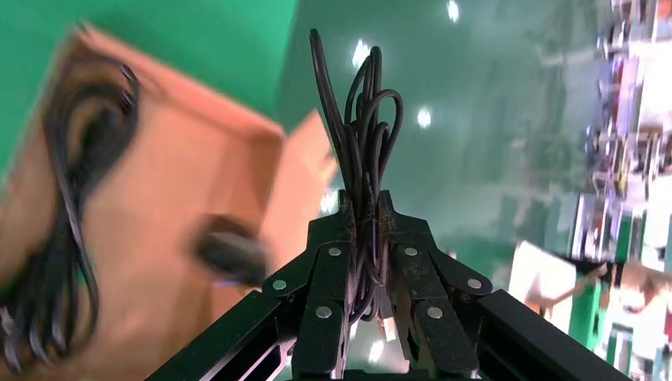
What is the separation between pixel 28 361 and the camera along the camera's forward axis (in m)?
0.267

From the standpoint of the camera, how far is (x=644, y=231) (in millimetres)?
2822

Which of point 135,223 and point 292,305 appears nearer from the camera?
point 292,305

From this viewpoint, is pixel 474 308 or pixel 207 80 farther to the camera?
pixel 207 80

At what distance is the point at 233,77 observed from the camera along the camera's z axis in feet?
1.199

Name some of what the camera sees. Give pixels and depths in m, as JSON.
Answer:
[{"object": "mouse", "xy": [231, 253], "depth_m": 0.368}]

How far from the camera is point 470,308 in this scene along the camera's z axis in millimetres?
96

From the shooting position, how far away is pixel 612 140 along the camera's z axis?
298.2 centimetres

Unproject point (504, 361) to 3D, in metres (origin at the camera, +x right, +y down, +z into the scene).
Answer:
(0.040, 0.040, 0.089)

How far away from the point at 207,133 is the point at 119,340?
0.621 ft

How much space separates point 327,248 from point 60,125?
0.250 metres

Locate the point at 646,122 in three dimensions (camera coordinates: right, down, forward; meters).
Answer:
(2.365, -0.517, 2.890)

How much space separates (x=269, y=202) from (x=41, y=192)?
0.181 meters

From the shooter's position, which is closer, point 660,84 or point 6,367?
point 6,367

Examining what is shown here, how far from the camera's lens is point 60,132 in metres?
0.268

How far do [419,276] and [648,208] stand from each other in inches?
141.18

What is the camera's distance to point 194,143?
13.60 inches

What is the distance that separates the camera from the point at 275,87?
402 millimetres
